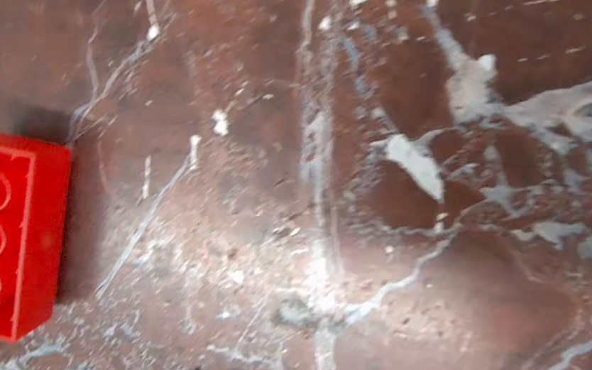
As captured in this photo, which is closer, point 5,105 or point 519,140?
point 519,140

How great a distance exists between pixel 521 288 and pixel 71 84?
18.4 centimetres

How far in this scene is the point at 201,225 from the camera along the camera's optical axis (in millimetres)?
192

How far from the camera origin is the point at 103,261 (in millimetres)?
204

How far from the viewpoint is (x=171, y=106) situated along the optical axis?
186 mm

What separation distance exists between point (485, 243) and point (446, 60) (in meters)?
0.063

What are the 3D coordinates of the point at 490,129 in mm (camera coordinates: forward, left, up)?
(163, -69, 18)

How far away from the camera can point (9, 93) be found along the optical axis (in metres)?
0.200

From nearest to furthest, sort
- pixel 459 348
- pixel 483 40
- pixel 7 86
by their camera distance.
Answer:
pixel 483 40 < pixel 459 348 < pixel 7 86

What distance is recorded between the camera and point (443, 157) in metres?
0.168

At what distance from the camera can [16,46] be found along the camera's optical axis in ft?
0.642

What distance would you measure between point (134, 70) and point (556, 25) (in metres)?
0.155

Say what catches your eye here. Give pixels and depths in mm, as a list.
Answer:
- long red brick (7, 235): 185 mm

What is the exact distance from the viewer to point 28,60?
19.6 centimetres

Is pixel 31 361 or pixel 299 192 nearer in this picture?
pixel 299 192

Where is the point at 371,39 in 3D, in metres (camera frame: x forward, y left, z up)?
(0.166, -0.027, 0.049)

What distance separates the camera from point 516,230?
0.548ft

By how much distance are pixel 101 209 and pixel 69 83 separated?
1.86 inches
